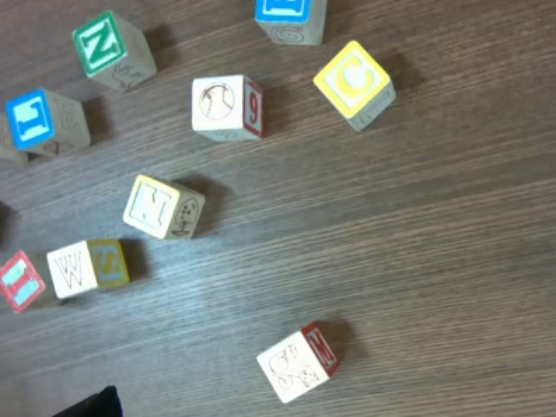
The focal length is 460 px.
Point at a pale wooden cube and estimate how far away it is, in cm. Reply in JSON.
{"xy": [227, 97], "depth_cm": 24.7}
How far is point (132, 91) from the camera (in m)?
0.294
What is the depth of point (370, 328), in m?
0.264
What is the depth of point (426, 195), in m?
0.255
